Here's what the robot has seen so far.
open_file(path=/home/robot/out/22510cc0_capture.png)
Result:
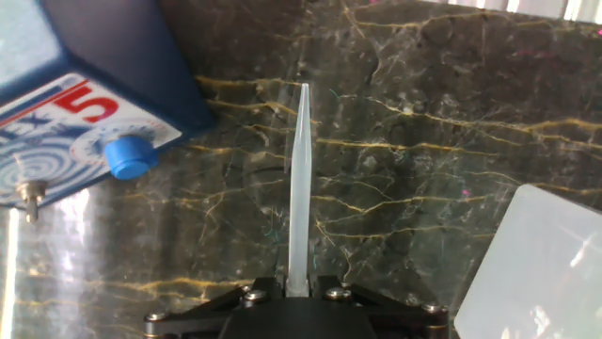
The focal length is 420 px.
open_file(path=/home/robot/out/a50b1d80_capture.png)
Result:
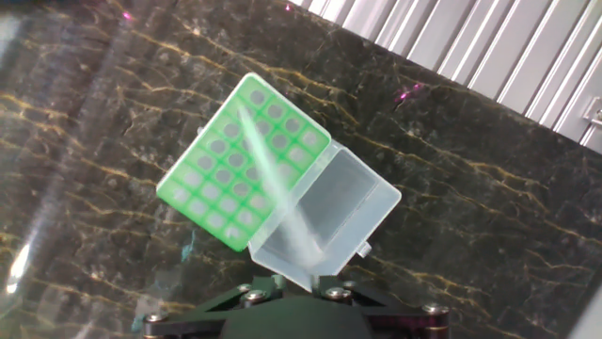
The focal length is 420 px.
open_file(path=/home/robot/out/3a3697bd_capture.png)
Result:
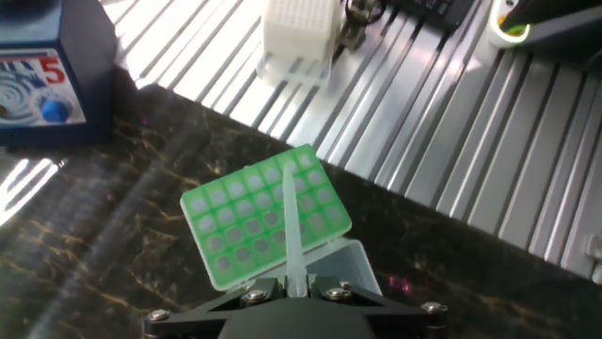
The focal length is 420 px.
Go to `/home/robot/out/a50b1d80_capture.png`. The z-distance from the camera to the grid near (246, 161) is 0.34 m.
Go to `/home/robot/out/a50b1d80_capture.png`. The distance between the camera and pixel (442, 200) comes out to 0.50 m.
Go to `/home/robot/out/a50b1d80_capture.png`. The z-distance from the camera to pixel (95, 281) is 0.48 m.
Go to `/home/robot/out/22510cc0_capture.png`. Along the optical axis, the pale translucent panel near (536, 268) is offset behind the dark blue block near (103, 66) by 0.07 m.
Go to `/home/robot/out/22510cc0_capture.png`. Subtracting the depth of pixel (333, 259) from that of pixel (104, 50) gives -0.13 m.
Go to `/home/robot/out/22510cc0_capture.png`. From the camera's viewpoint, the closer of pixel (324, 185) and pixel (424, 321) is pixel (424, 321).
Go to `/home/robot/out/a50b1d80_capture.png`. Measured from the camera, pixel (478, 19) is 0.47 m away.
